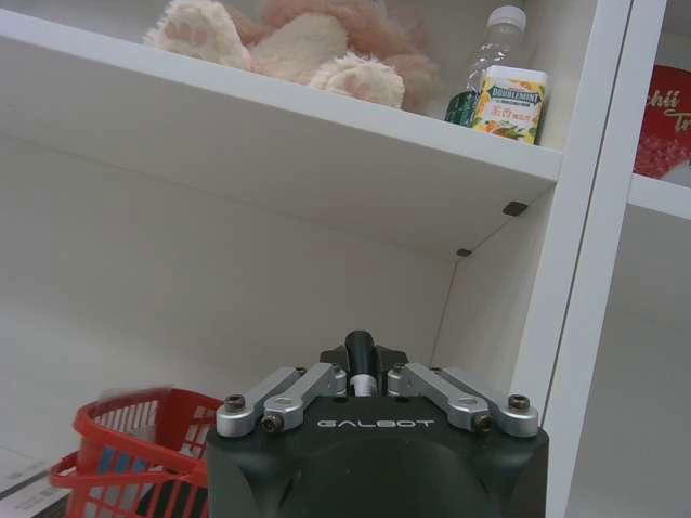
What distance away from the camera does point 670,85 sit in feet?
1.362

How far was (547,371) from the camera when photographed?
21.0 cm

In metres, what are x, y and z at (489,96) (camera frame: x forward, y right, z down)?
(0.290, 0.098, -0.110)

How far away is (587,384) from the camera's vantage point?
0.208 metres

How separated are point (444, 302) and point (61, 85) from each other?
38.7cm

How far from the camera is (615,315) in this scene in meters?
0.450

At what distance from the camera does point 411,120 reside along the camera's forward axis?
0.237 metres

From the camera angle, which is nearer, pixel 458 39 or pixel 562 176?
pixel 562 176

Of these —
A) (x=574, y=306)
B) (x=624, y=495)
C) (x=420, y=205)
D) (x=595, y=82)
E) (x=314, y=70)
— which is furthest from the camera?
(x=624, y=495)

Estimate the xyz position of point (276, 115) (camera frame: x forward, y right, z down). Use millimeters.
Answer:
(251, -41, -85)

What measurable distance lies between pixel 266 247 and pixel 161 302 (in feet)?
0.425

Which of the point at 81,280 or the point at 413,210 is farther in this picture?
the point at 81,280

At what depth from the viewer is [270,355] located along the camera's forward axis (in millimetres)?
448

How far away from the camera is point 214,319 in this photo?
0.456m

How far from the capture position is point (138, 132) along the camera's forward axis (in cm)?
35.2

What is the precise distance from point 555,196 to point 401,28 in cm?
29.9

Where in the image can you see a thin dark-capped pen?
[362,362]

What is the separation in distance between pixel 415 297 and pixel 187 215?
0.270m
